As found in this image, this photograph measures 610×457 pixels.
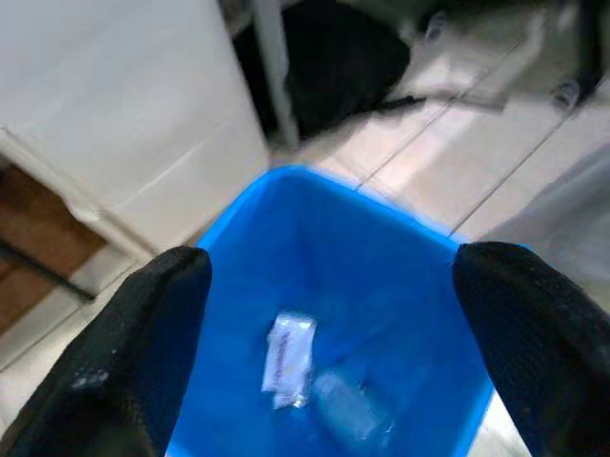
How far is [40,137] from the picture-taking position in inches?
15.93

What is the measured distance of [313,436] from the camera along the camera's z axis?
51.3cm

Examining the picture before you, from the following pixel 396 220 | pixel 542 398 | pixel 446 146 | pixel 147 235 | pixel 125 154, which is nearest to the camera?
pixel 542 398

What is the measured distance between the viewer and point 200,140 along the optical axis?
21.38 inches

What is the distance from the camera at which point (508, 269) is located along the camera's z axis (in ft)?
0.253

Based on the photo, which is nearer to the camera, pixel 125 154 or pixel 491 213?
pixel 125 154

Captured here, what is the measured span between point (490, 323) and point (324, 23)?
2.755 feet

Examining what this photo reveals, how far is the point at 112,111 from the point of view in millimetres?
436

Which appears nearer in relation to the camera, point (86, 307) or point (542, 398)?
point (542, 398)

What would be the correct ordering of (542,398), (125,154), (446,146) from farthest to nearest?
(446,146)
(125,154)
(542,398)

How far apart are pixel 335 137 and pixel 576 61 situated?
0.533 meters

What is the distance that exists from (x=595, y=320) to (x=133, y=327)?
2.90 inches

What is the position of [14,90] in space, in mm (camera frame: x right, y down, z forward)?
(-275, -129, 363)

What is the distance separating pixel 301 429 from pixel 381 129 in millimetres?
582

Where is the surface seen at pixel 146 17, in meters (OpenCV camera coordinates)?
(-0.166, -0.217, 0.397)

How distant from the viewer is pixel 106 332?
61 mm

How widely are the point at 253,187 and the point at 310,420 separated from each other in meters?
0.349

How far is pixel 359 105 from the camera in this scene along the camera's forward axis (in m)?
0.789

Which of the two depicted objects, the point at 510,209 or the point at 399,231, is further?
the point at 510,209

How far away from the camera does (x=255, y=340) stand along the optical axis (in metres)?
0.514

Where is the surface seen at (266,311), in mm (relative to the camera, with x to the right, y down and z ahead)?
(-54, 110, 507)

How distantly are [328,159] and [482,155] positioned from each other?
0.303 metres

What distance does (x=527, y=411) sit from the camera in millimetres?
71
